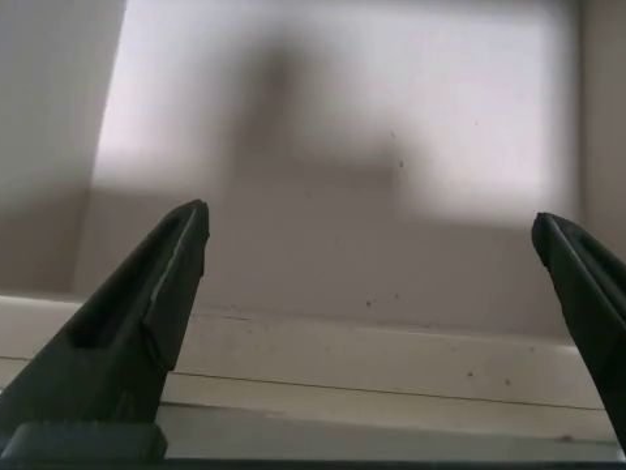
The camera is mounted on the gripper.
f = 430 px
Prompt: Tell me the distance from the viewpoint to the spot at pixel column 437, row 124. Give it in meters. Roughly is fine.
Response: about 0.26 meters

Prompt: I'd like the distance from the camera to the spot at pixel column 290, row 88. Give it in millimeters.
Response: about 266 millimeters

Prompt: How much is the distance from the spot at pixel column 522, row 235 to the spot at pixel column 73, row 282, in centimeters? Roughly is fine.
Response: about 27 centimeters

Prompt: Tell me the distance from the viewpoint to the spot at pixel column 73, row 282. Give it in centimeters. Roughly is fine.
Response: about 27 centimeters

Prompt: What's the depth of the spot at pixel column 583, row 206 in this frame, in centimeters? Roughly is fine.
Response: about 25 centimeters

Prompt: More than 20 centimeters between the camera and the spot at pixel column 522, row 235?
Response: yep

